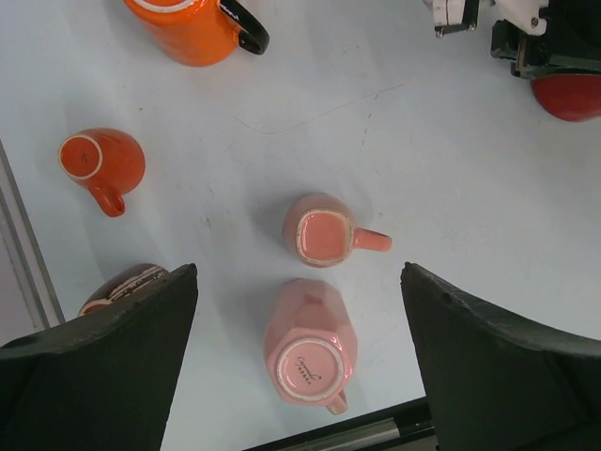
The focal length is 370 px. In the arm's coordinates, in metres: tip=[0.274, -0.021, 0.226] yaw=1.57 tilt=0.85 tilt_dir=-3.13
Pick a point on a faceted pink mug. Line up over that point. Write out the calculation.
Faceted pink mug: pixel (310, 352)
Where the gripper would land: (304, 246)
Gap right in the image ≈ 0.004 m
Gap up in the image ≈ -0.074 m
Image right, in the arm's axes = (cos(yaw), sin(yaw)) = (cos(1.57), sin(1.57)) = (0.001, 1.000)
Image up, in the arm's axes = (-sin(yaw), cos(yaw)) = (-1.000, 0.001)
Move = gap right * image right + gap up * image up = 0.004 * (0.001, 1.000) + (-0.074) * (-1.000, 0.001) = (0.074, 0.004) m
Target = tip + move = (0.274, -0.021) + (0.074, 0.004) = (0.348, -0.017) m
Length of the move = sqrt(0.074^2 + 0.004^2) = 0.074 m
Lined up to begin with (within 0.02 m)? 0.074 >= 0.02, so no
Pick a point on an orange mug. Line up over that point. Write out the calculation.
Orange mug: pixel (192, 28)
Where the gripper would land: (304, 246)
Gap right in the image ≈ -0.085 m
Gap up in the image ≈ 0.171 m
Image right, in the arm's axes = (cos(yaw), sin(yaw)) = (cos(1.57), sin(1.57)) = (0.001, 1.000)
Image up, in the arm's axes = (-sin(yaw), cos(yaw)) = (-1.000, 0.001)
Move = gap right * image right + gap up * image up = -0.085 * (0.001, 1.000) + 0.171 * (-1.000, 0.001) = (-0.171, -0.085) m
Target = tip + move = (0.274, -0.021) + (-0.171, -0.085) = (0.103, -0.106) m
Length of the move = sqrt((-0.171)^2 + (-0.085)^2) = 0.191 m
Lined up to begin with (within 0.02 m)? 0.191 >= 0.02, so no
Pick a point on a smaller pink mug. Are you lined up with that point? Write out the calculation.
Smaller pink mug: pixel (322, 232)
Where the gripper would land: (304, 246)
Gap right in the image ≈ 0.014 m
Gap up in the image ≈ 0.011 m
Image right, in the arm's axes = (cos(yaw), sin(yaw)) = (cos(1.57), sin(1.57)) = (0.001, 1.000)
Image up, in the arm's axes = (-sin(yaw), cos(yaw)) = (-1.000, 0.001)
Move = gap right * image right + gap up * image up = 0.014 * (0.001, 1.000) + 0.011 * (-1.000, 0.001) = (-0.011, 0.014) m
Target = tip + move = (0.274, -0.021) + (-0.011, 0.014) = (0.263, -0.007) m
Length of the move = sqrt((-0.011)^2 + 0.014^2) = 0.018 m
Lined up (within 0.02 m)? 0.018 < 0.02, so yes
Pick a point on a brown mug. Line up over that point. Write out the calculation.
Brown mug: pixel (117, 287)
Where the gripper would land: (304, 246)
Gap right in the image ≈ -0.155 m
Gap up in the image ≈ -0.034 m
Image right, in the arm's axes = (cos(yaw), sin(yaw)) = (cos(1.57), sin(1.57)) = (0.001, 1.000)
Image up, in the arm's axes = (-sin(yaw), cos(yaw)) = (-1.000, 0.001)
Move = gap right * image right + gap up * image up = -0.155 * (0.001, 1.000) + (-0.034) * (-1.000, 0.001) = (0.034, -0.155) m
Target = tip + move = (0.274, -0.021) + (0.034, -0.155) = (0.308, -0.176) m
Length of the move = sqrt(0.034^2 + (-0.155)^2) = 0.159 m
Lined up to begin with (within 0.02 m)? 0.159 >= 0.02, so no
